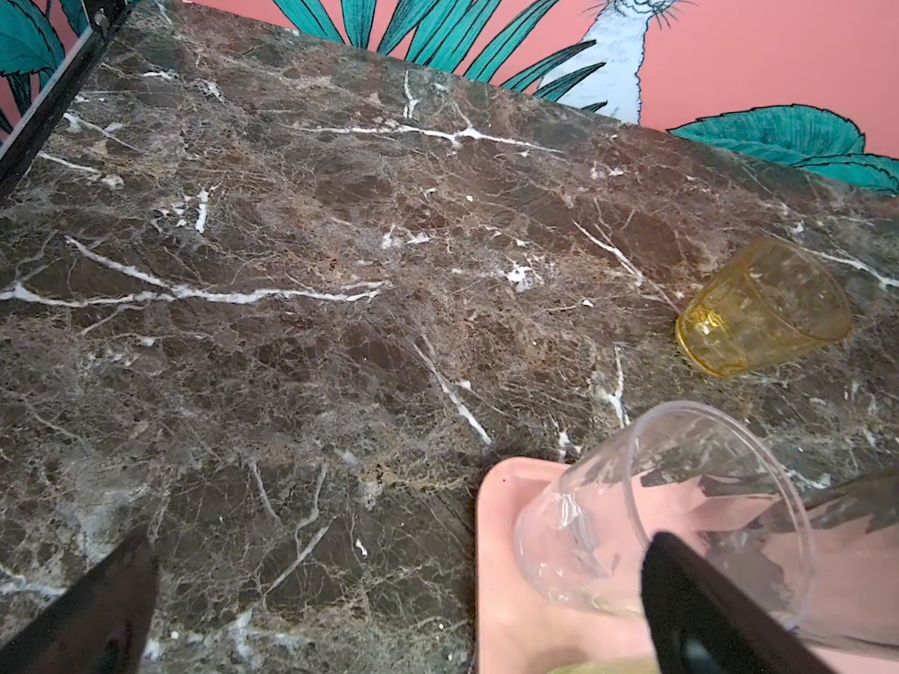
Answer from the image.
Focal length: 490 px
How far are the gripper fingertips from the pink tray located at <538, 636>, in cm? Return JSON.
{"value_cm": 25.8}
